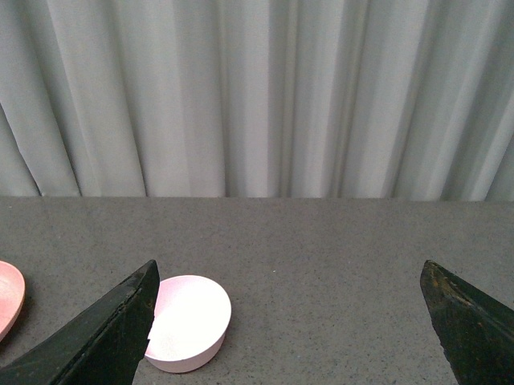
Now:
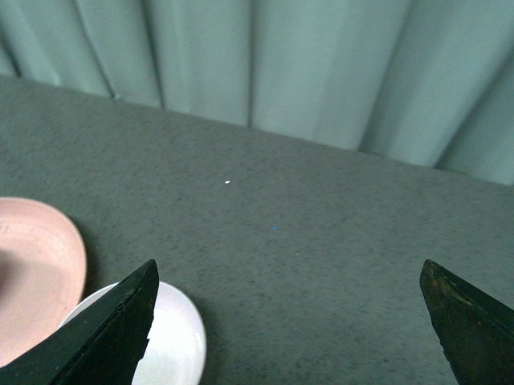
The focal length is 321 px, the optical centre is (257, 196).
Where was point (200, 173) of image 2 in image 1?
[111, 229]
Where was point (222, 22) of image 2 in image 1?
[114, 131]
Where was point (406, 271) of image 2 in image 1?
[253, 254]
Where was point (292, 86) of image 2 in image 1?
[168, 163]
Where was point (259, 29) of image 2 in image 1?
[139, 132]
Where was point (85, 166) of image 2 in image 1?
[19, 241]
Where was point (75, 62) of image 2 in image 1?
[8, 174]
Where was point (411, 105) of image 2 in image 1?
[245, 162]
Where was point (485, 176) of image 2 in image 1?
[309, 198]
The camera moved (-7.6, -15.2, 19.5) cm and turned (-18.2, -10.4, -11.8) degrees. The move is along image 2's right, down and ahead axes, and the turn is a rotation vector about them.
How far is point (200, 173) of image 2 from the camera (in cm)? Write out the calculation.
Match in image 1: (111, 229)
Lens distortion: small
Corrected for the turn = (111, 229) rotated by (18.2, 10.4, 11.8) degrees = (180, 103)
Shift in y = 103 - 173 = -70 px
Pixels from centre = 103 - 196 = -93 px
Depth = (focal length * move down - pixels from centre * move ahead) / shift = (321 * (-15.2) - (-93) * 19.5) / (-70) = (-4879.2 - (-1813.5)) / (-70) = -3065.7 / (-70) = 43.8 cm
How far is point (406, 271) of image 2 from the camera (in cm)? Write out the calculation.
Match in image 1: (253, 254)
Lens distortion: small
Corrected for the turn = (253, 254) rotated by (18.2, 10.4, 11.8) degrees = (310, 156)
Shift in y = 156 - 271 = -115 px
Pixels from centre = 156 - 196 = -40 px
Depth = (focal length * move down - pixels from centre * move ahead) / shift = (321 * (-15.2) - (-40) * 19.5) / (-115) = (-4879.2 - (-780)) / (-115) = -4099.2 / (-115) = 35.6 cm
